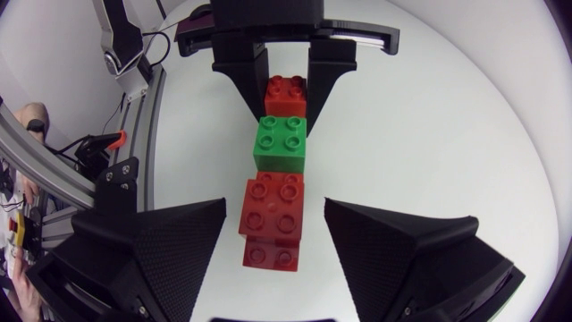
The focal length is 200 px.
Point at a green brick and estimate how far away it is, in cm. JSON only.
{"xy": [279, 152], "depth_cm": 12.1}
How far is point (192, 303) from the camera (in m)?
0.070
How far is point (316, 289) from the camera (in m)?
0.177
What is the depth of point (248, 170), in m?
0.262
